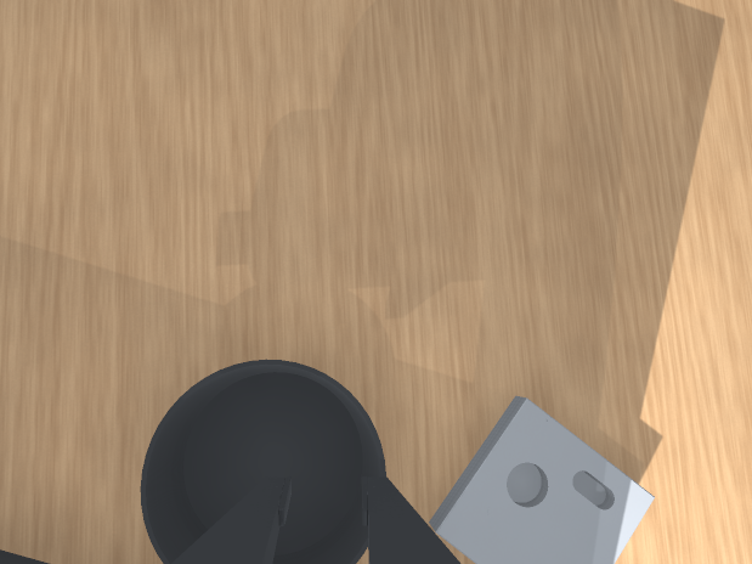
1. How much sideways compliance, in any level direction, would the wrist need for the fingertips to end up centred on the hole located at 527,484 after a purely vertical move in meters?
0.082 m
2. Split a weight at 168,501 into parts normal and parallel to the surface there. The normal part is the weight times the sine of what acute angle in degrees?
7°
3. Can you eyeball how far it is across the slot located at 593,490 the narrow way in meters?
0.009 m
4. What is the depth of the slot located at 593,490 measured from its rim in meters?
0.006 m
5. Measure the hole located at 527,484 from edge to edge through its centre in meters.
0.017 m
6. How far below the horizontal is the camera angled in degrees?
79°
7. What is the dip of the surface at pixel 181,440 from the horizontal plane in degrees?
81°
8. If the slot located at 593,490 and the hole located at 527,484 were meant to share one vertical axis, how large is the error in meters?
0.028 m
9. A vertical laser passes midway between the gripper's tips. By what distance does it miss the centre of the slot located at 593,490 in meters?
0.110 m
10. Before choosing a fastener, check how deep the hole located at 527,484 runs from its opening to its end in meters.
0.006 m
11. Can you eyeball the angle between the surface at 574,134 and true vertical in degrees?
90°
